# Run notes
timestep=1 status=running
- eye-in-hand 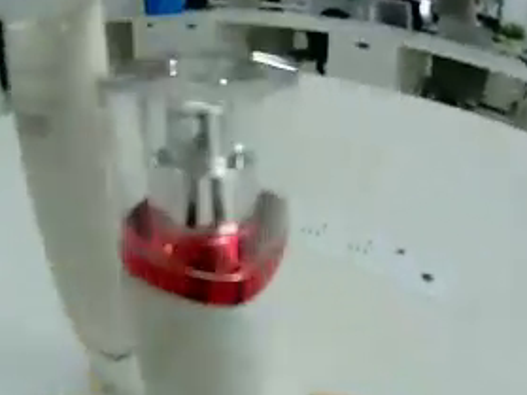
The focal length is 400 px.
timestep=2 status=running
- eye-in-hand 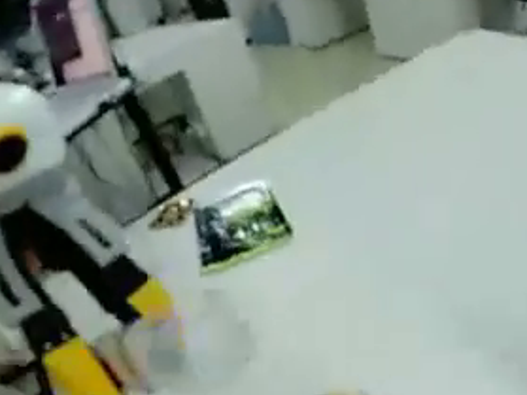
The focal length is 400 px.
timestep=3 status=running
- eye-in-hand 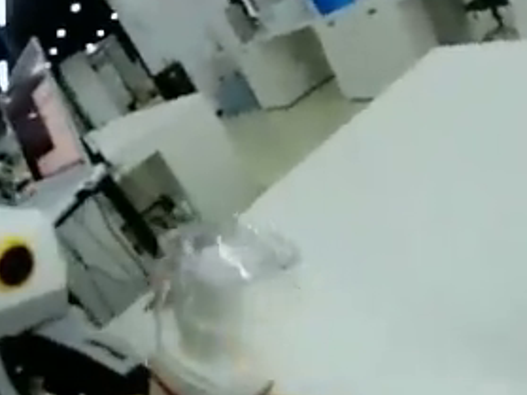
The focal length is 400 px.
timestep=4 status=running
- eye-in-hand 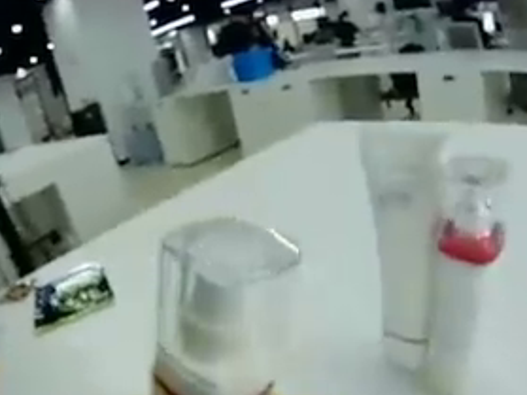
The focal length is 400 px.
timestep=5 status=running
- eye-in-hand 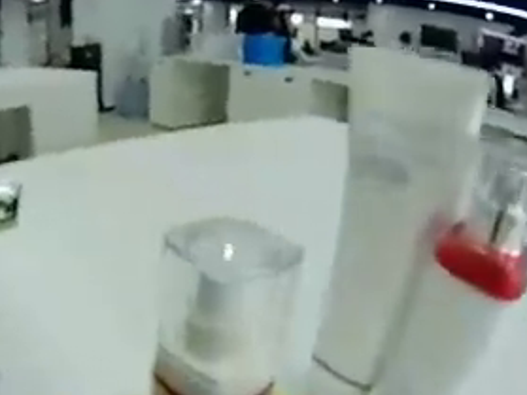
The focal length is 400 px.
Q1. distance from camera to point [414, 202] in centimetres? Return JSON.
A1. {"value_cm": 14.7}

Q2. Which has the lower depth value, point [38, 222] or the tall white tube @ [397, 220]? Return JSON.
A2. {"value": "tall white tube @ [397, 220]"}

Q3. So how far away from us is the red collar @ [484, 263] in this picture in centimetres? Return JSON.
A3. {"value_cm": 11.7}

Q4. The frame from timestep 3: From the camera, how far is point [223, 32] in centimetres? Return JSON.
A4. {"value_cm": 398.9}

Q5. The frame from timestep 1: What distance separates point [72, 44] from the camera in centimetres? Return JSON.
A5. {"value_cm": 10.0}

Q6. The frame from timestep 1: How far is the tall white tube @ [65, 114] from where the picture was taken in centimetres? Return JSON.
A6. {"value_cm": 10.9}

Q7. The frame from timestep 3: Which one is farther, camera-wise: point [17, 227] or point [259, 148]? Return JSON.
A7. {"value": "point [259, 148]"}

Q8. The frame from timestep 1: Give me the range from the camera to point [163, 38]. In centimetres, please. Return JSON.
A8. {"value_cm": 259.9}

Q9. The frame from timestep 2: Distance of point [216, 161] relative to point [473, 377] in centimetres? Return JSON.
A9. {"value_cm": 205.3}

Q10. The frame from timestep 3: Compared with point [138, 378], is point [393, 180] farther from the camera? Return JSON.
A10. {"value": true}

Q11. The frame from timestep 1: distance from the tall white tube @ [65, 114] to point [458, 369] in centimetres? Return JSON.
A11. {"value_cm": 23.9}

